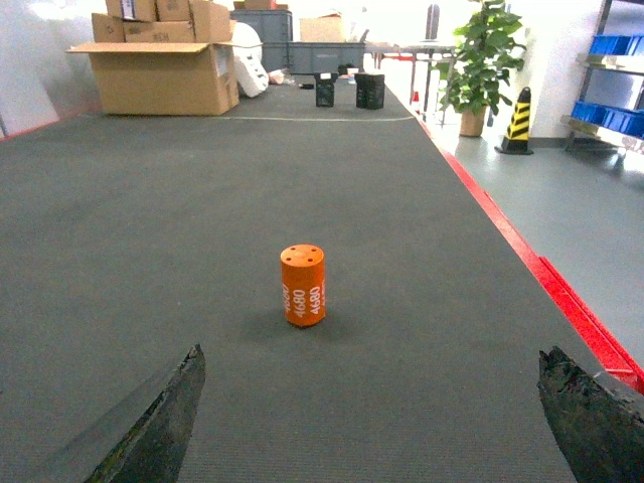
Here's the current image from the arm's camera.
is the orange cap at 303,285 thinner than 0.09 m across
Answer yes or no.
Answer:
yes
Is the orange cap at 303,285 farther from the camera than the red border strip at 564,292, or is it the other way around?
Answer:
My answer is the red border strip.
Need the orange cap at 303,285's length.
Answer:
Roughly 0.088 m.
